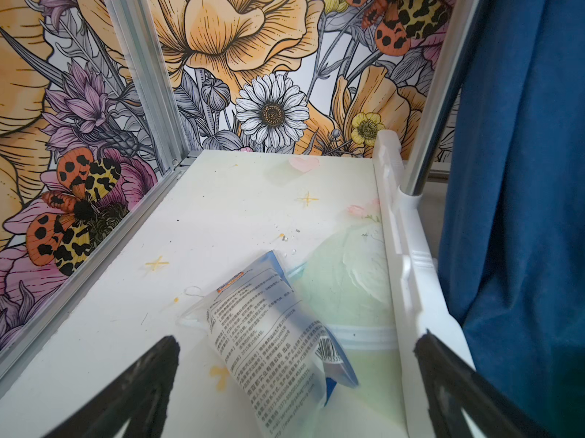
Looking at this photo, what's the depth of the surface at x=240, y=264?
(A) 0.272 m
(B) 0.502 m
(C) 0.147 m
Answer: (A)
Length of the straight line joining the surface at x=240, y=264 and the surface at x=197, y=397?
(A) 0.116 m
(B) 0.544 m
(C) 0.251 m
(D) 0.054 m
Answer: (A)
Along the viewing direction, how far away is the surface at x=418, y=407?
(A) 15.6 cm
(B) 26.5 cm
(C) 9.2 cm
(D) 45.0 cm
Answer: (A)
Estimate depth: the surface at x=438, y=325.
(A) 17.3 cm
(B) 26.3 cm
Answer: (A)
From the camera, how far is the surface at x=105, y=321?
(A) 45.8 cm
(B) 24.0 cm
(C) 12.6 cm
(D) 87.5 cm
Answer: (B)
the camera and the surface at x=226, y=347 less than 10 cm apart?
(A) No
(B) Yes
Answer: (A)
